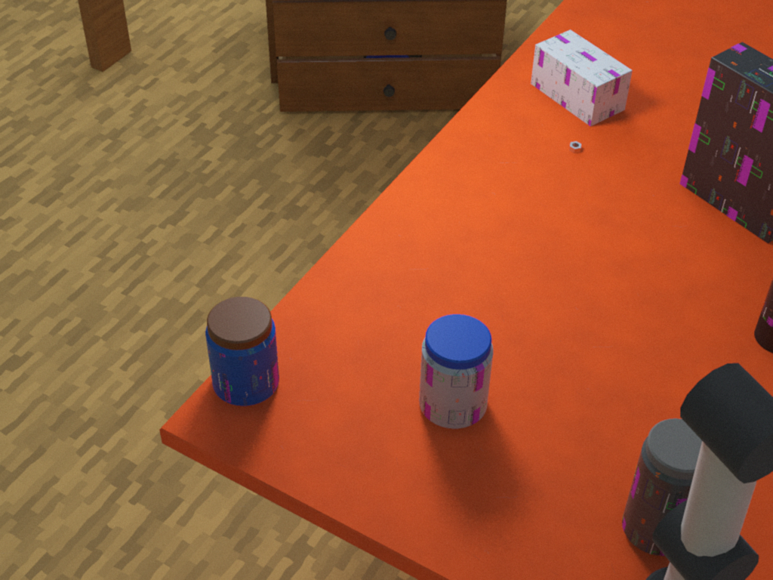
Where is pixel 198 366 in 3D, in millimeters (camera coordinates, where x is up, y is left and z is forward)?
(-147, 360, 2213)

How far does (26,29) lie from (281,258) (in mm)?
1129

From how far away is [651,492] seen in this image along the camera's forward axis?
1152 millimetres

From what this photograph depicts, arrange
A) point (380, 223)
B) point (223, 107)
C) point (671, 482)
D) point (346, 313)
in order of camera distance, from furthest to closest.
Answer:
1. point (223, 107)
2. point (380, 223)
3. point (346, 313)
4. point (671, 482)

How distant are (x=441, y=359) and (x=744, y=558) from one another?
0.380 metres

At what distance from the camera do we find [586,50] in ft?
5.788

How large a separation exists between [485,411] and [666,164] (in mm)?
556

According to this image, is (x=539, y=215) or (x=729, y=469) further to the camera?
(x=539, y=215)

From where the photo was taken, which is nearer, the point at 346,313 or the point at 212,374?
the point at 212,374

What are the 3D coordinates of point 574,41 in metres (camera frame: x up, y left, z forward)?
(0.381, -0.289, 1.780)

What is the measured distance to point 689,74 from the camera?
185.1cm

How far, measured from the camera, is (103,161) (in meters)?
2.648

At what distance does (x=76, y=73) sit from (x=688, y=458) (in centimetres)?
218.4

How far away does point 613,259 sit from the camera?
154.2 cm

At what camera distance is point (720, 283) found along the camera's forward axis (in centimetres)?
151.3

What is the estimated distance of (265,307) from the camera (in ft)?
4.310

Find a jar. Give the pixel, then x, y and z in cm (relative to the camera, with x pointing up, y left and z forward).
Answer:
(455, 371), at (-8.9, -7.5, 126.5)

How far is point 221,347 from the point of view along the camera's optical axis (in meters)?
1.288
